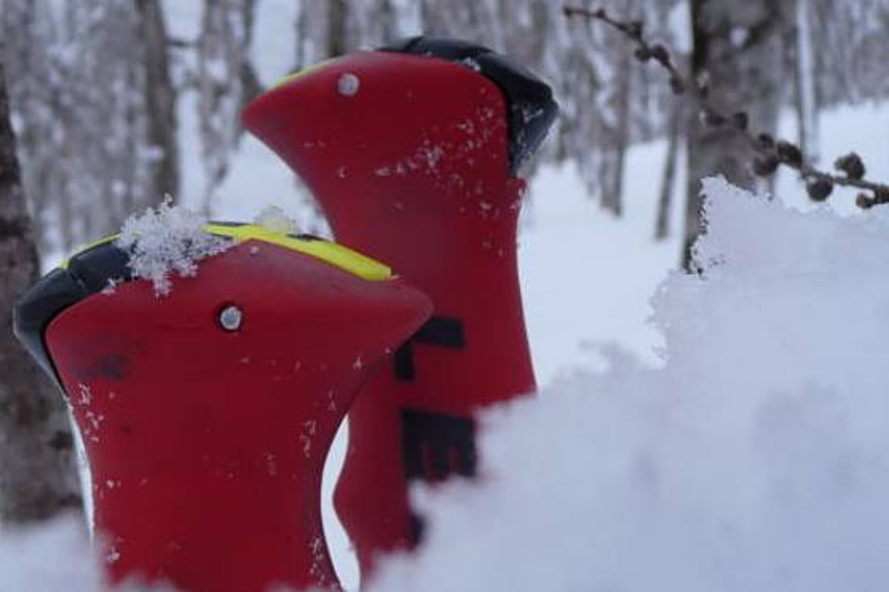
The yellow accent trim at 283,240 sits 26.6 cm from the camera.
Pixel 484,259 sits 31.7 cm from the camera.
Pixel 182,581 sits 26.5 cm from the camera.
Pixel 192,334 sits 25.8 cm from the camera.
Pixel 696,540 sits 19.8 cm from the camera.
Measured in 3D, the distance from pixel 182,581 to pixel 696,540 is 10.0 cm.
